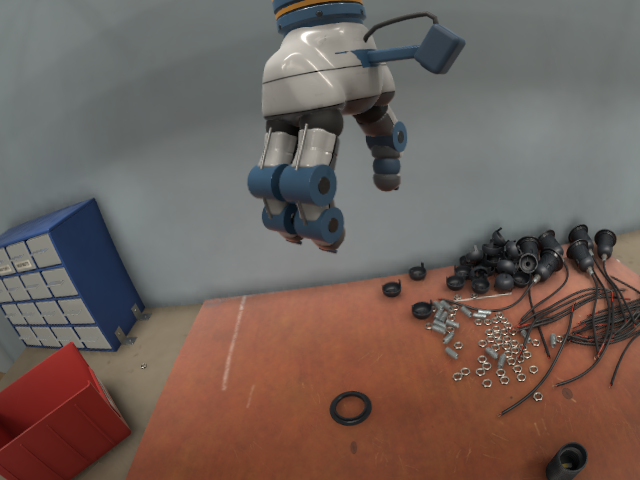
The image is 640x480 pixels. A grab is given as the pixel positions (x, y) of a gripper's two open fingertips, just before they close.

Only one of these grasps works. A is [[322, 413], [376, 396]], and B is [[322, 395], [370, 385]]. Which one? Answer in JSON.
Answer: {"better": "A", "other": "slips"}

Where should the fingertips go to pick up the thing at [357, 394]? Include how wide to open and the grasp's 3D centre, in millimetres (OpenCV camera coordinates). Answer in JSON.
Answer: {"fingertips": [[325, 412], [375, 401]], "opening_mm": 69, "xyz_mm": [40, 223, 400]}

